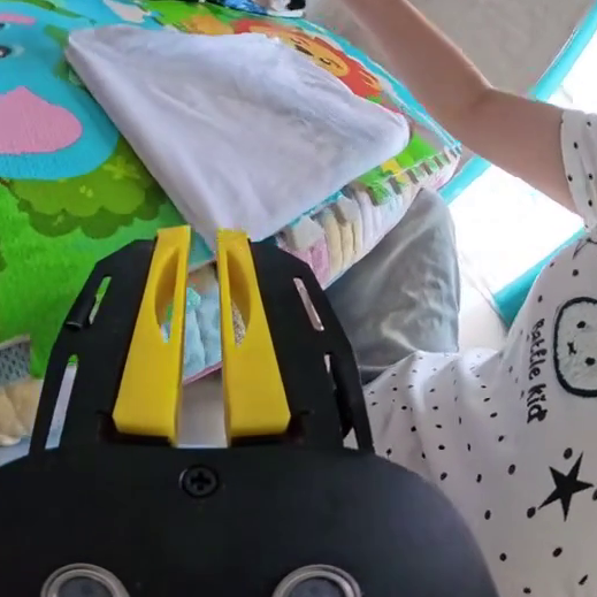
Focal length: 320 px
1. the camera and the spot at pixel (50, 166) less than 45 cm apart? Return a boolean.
true
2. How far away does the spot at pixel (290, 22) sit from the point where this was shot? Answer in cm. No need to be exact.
73 cm
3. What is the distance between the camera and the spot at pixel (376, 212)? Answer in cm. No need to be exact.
40 cm
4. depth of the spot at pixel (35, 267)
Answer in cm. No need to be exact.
16 cm
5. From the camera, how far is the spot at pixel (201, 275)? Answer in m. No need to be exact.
0.23 m
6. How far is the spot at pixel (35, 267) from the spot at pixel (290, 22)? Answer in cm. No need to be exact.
99 cm
